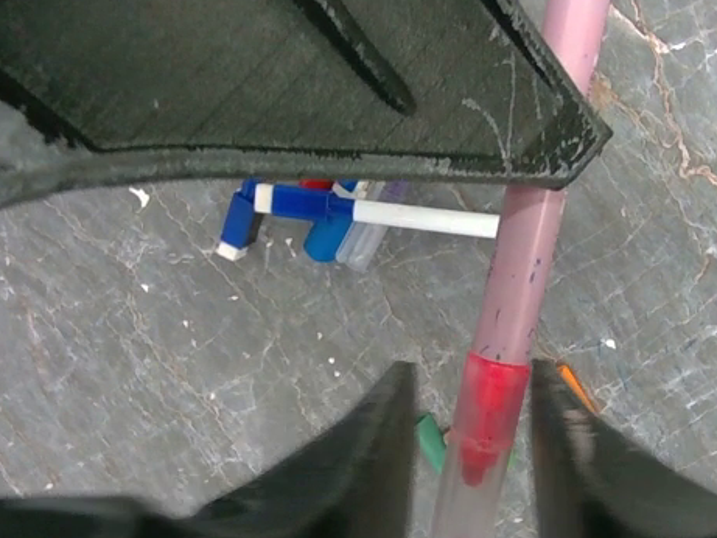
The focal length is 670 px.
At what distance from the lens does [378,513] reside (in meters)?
0.084

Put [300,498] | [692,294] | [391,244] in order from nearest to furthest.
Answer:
[300,498]
[692,294]
[391,244]

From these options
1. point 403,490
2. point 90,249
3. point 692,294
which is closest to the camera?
point 403,490

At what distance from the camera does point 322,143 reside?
9.4cm

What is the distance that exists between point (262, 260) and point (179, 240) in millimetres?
42

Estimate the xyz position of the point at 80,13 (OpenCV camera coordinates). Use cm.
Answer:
(-3.0, -2.8, 8.1)

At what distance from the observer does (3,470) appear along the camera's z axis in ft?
1.418

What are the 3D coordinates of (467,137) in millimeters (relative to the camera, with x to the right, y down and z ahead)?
(17, -20, 102)

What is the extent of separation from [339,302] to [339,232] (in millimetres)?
39

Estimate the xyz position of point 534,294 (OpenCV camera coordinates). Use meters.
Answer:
(0.032, 0.005, 0.118)

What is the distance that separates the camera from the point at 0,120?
7.5cm

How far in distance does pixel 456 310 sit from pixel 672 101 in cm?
12.6

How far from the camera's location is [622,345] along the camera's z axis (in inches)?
10.89

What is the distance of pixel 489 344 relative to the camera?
4.75 inches

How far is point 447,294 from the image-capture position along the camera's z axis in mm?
299

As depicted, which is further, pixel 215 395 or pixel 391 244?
pixel 215 395

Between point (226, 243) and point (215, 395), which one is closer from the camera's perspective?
point (226, 243)

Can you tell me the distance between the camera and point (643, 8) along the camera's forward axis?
236 millimetres

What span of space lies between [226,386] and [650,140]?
0.237m

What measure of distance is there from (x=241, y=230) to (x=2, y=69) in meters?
0.234

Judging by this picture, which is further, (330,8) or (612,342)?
(612,342)

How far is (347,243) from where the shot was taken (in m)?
0.296
